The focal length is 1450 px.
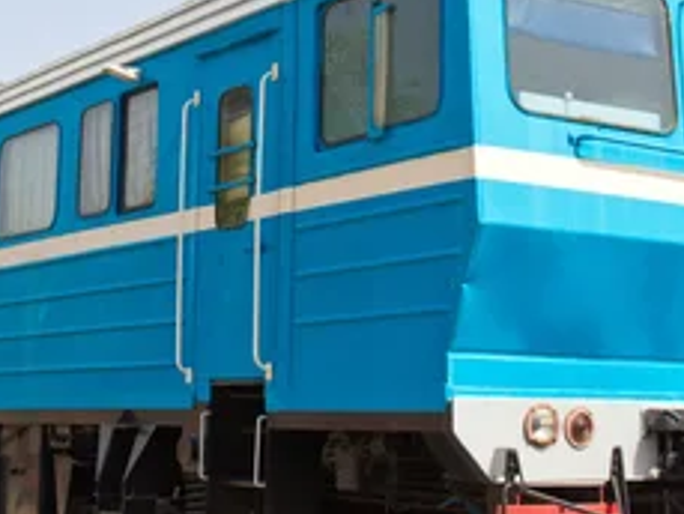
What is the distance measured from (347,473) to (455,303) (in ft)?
5.37

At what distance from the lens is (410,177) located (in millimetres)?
6640

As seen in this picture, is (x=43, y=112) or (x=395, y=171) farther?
(x=43, y=112)

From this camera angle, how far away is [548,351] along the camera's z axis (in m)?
6.57

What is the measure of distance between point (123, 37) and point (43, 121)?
1.03 m

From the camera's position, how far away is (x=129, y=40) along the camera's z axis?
9.50 metres

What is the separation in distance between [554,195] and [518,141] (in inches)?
12.0

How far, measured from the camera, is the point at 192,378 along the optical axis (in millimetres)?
8187

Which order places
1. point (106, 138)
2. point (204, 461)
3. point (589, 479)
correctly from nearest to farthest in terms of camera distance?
point (589, 479), point (204, 461), point (106, 138)

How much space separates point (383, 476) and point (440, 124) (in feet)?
6.49

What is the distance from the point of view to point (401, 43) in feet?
22.5

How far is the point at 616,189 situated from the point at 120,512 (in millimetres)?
3882

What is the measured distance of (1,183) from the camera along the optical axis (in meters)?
10.7

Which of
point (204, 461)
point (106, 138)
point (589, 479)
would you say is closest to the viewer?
point (589, 479)

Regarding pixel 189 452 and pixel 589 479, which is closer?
pixel 589 479

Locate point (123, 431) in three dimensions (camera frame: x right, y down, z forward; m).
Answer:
(-1.36, 1.08, 9.20)

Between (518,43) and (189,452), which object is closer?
(518,43)

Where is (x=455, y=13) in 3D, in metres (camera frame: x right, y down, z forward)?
(0.51, -1.10, 6.49)

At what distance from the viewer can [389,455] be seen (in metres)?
7.27

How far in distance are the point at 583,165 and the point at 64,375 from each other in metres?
4.25

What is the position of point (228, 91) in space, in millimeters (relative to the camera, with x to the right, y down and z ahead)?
(-644, -943, 8204)

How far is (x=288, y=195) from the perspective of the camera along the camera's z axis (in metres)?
7.49

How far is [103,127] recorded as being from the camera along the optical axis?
951 centimetres
